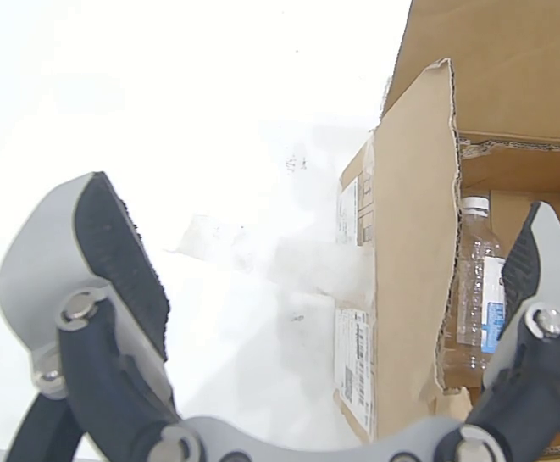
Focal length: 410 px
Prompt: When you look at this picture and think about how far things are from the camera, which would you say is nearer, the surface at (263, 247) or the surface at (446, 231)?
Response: The surface at (446, 231).

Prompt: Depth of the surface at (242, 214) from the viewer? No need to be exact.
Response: Approximately 44 cm.

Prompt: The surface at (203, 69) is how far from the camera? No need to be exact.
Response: Approximately 46 cm.

